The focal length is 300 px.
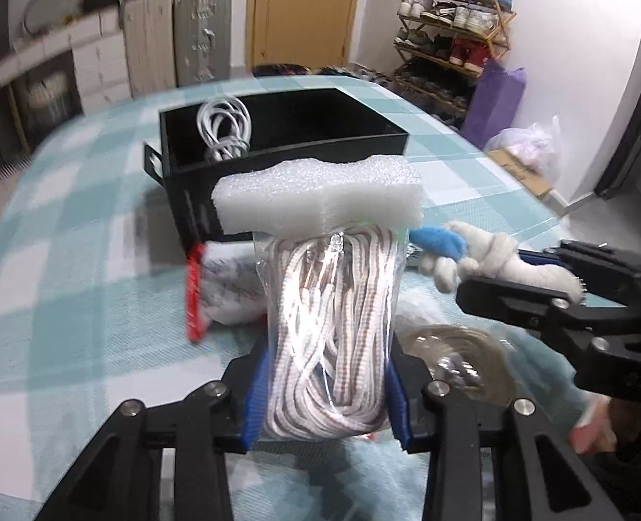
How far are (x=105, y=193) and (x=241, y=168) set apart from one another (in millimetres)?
197

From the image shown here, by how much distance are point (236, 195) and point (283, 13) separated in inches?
96.97

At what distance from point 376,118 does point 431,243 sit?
6.08 inches

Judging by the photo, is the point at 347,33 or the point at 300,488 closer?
the point at 300,488

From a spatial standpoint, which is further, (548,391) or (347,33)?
(347,33)

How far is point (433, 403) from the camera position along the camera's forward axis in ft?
0.223

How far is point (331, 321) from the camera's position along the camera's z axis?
0.102 m

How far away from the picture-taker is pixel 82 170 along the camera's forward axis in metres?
0.269

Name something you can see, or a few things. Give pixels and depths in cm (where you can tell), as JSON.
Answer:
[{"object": "white foam block", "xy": [320, 197], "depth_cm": 10.4}, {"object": "coil", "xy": [464, 360]}, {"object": "red-edged packet", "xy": [195, 293], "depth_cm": 16.3}]

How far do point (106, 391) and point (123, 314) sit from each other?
0.181ft

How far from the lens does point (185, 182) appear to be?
0.151 metres

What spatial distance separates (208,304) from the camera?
0.520ft

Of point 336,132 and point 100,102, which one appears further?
point 100,102

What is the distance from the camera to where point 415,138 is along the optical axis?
1.281ft

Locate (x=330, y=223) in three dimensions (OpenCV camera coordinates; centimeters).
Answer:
(0.4, -1.4, 11.1)

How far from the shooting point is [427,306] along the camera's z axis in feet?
0.651

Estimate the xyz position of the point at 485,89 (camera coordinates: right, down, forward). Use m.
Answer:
(0.757, -0.788, 1.033)

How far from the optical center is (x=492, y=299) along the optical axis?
0.112 meters
